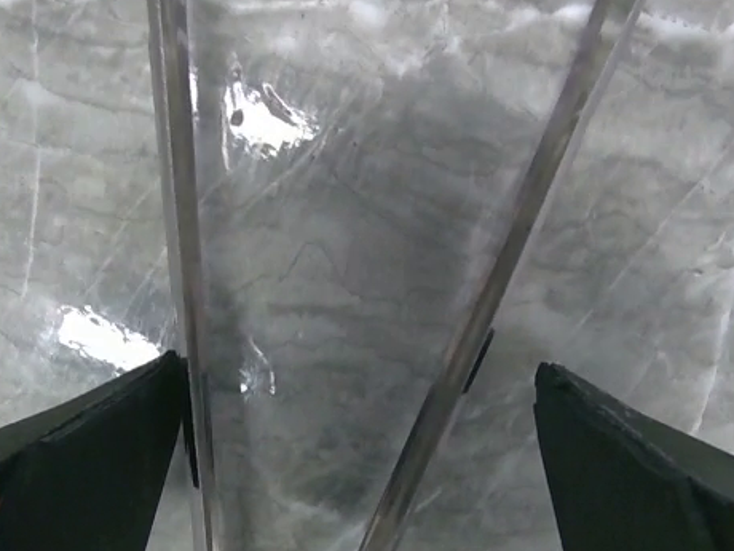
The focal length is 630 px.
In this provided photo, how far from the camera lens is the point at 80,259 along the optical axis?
0.487ft

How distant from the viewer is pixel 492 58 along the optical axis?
5.70 inches

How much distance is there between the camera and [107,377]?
153mm

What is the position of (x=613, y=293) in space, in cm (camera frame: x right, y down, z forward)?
(6.2, 0.4, 15.5)

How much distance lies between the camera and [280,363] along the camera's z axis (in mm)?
154

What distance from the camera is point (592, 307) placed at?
0.509ft

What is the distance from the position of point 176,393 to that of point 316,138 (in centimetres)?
6.7

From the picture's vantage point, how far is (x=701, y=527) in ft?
0.227

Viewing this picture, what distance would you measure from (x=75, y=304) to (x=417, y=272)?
0.270ft

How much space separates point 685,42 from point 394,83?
69 mm

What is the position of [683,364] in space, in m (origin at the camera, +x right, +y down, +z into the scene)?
(0.082, 0.023, 0.159)

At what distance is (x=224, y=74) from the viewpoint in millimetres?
143

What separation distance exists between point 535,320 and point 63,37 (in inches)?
5.02

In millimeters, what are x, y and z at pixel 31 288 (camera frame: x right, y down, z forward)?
(-80, 3, 149)

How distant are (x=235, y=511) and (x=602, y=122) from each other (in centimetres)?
13.3

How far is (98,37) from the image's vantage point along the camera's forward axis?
141 mm

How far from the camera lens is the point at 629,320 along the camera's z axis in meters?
0.156

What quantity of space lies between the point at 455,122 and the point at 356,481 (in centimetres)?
9.3
